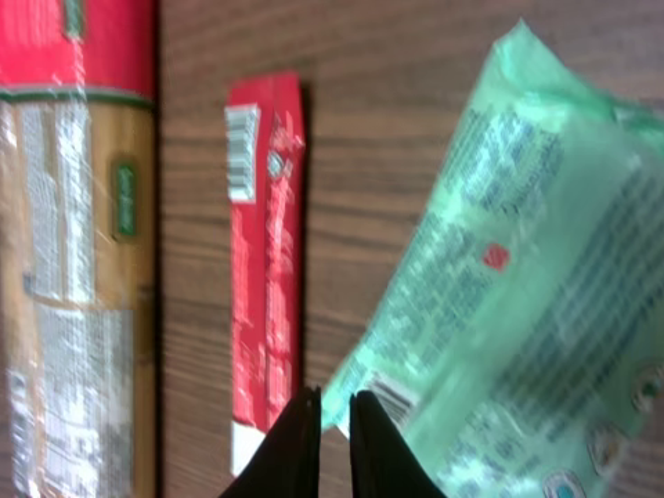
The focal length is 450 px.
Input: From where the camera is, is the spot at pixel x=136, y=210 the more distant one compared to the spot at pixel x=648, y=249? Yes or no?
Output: yes
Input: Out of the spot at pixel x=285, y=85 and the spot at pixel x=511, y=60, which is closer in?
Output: the spot at pixel x=511, y=60
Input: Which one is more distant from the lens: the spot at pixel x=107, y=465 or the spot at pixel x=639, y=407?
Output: the spot at pixel x=107, y=465
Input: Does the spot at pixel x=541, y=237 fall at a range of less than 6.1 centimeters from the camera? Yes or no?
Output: no
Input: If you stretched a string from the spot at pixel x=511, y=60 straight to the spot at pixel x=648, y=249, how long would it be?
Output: 6.0 centimeters
